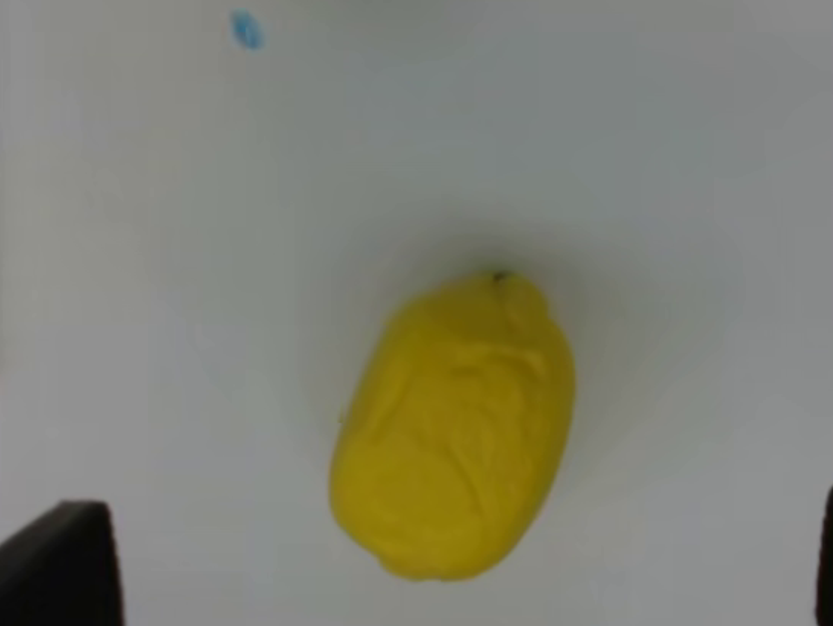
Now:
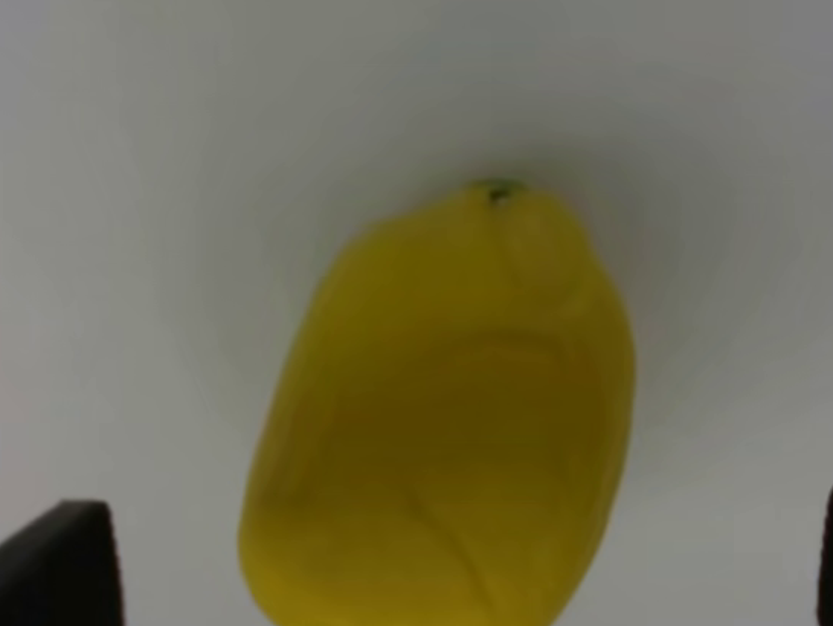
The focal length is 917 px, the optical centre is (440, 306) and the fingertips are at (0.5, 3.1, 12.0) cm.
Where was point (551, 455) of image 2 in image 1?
[523, 422]
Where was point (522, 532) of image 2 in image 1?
[504, 468]
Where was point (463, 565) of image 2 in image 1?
[467, 488]
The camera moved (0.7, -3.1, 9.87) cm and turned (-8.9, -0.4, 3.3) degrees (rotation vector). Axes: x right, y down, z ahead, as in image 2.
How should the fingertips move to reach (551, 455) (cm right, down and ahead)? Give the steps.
Same point in image 1: (523, 422)
Lens distortion: small
Corrected for the turn = (523, 422) rotated by (8.9, 0.4, -3.3) degrees = (531, 274)
Parallax in y = 274 − 455 = -181 px
Pixels from centre = 274 − 306 = -32 px
Depth = (focal length × move down − pixels from centre × move ahead) ÷ parallax = (917 × (-3.1) − (-32) × 9.87) ÷ (-181) = (-2842.7 − (-315.84)) ÷ (-181) = -2526.86 ÷ (-181) = 14.0 cm
Right of the camera = (x − centre x) × depth ÷ focal length = (551 − 440) × 14.0 ÷ 917 = 1.7 cm
Down from the camera = (y − centre y) × depth ÷ focal length = (455 − 306) × 14.0 ÷ 917 = 2.3 cm
From the fingertips = (right, down, depth) − fingertips = (1.7, 2.3, 14.0) − (0.5, 3.1, 12.0) = (1.2, -0.8, 2.0) cm
Would the fingertips close on that exact spot? no
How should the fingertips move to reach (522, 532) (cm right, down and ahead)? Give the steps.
Same point in image 1: (504, 468)
Lens distortion: small
Corrected for the turn = (504, 468) rotated by (8.9, 0.4, -3.3) degrees = (514, 320)
Parallax in y = 320 − 532 = -212 px
Pixels from centre = 320 − 306 = 14 px
Depth = (focal length × move down − pixels from centre × move ahead) ÷ parallax = (917 × (-3.1) − 14 × 9.87) ÷ (-212) = (-2842.7 − 138.18) ÷ (-212) = -2980.88 ÷ (-212) = 14.1 cm
Right of the camera = (x − centre x) × depth ÷ focal length = (522 − 440) × 14.1 ÷ 917 = 1.3 cm
Down from the camera = (y − centre y) × depth ÷ focal length = (532 − 306) × 14.1 ÷ 917 = 3.5 cm
From the fingertips = (right, down, depth) − fingertips = (1.3, 3.5, 14.1) − (0.5, 3.1, 12.0) = (0.8, 0.4, 2.1) cm
Would the fingertips close on that exact spot? no
